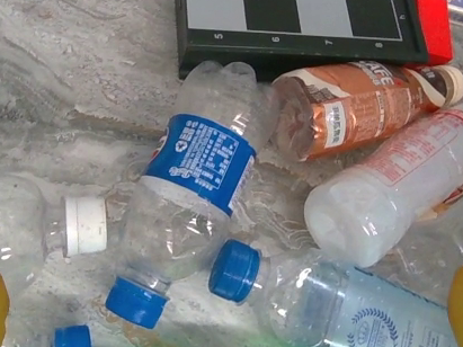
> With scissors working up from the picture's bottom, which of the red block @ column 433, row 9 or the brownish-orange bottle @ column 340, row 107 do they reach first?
The brownish-orange bottle
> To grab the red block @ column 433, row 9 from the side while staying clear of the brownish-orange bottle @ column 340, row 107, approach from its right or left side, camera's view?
Right
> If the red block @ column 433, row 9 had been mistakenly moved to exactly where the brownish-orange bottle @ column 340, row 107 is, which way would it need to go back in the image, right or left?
Right
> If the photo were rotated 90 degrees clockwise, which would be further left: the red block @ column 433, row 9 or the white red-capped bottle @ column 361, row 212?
The white red-capped bottle
